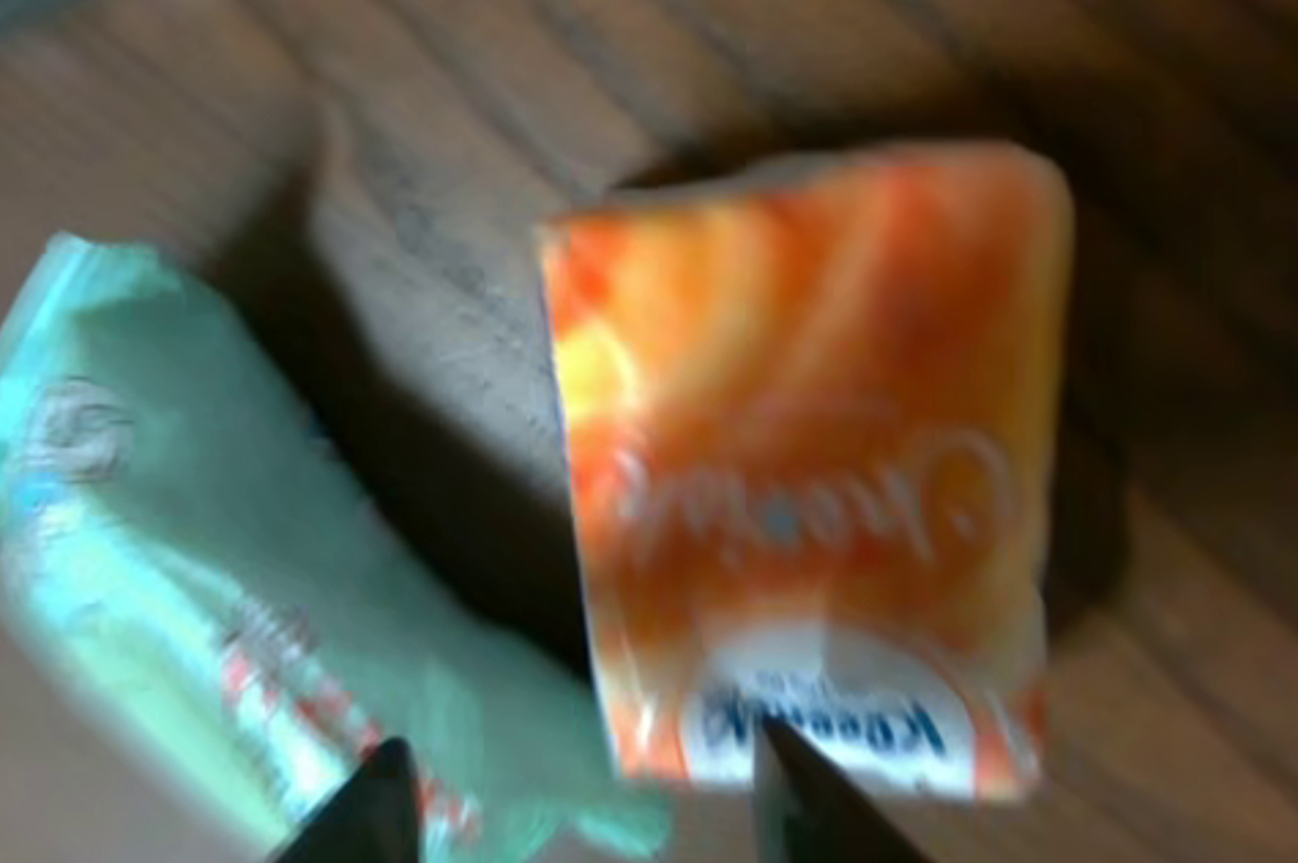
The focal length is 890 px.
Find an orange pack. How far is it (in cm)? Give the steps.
Position in the image: (804, 309)
Edges: (572, 472), (1047, 472)
Span in the image = 1047 - 572 = 475 px
Real span ≈ 4.9 cm
Distance = focal length * real span / span in the image = 890 * 4.9 / 475 = 9.2 cm
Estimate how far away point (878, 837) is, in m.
0.068
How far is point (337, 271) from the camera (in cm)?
13.0
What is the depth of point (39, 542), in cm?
11.6
